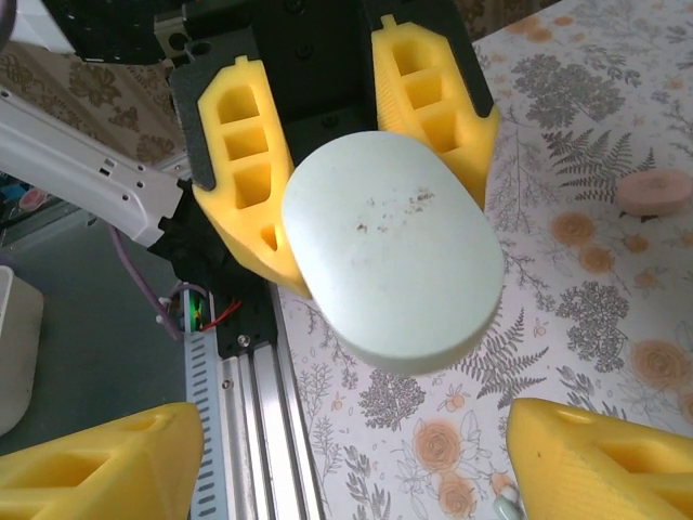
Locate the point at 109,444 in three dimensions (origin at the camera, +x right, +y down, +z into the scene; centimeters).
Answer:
(-4.1, 3.2, 7.1)

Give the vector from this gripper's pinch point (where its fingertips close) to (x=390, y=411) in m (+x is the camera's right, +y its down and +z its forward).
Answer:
(0.037, 0.105, 0.300)

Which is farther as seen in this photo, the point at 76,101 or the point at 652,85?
the point at 76,101

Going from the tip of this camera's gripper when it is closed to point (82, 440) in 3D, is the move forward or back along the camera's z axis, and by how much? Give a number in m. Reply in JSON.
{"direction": "back", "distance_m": 0.020}

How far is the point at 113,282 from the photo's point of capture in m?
0.61

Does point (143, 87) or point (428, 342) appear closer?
point (428, 342)

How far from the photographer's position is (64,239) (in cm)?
70.7

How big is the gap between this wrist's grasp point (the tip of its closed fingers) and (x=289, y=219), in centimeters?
4.7

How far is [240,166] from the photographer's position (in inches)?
4.26

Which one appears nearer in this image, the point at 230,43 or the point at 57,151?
the point at 230,43

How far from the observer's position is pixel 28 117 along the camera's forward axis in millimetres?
334

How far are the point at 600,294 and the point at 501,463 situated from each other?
0.581ft

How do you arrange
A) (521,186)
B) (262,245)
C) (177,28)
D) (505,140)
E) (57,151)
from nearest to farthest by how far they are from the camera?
(262,245)
(177,28)
(57,151)
(521,186)
(505,140)

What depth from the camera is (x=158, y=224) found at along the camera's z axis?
39.3 centimetres

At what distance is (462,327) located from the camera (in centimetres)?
7.7

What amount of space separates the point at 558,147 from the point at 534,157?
0.03 metres

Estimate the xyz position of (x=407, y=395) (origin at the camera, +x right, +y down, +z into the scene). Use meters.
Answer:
(0.054, 0.128, 0.396)

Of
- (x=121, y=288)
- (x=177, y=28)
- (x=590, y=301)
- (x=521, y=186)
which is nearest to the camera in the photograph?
(x=177, y=28)

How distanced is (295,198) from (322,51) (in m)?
0.07

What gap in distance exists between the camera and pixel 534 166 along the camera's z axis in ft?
1.58

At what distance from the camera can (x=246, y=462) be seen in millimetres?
412

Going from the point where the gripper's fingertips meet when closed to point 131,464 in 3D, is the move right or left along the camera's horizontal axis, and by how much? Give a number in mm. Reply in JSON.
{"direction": "left", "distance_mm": 36}

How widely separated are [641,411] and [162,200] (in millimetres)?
446

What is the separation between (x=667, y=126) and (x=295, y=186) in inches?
20.43

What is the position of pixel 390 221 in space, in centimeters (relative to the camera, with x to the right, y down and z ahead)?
(0.8, -0.8, 8.8)

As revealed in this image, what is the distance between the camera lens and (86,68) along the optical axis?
0.59m

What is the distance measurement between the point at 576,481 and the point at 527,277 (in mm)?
376
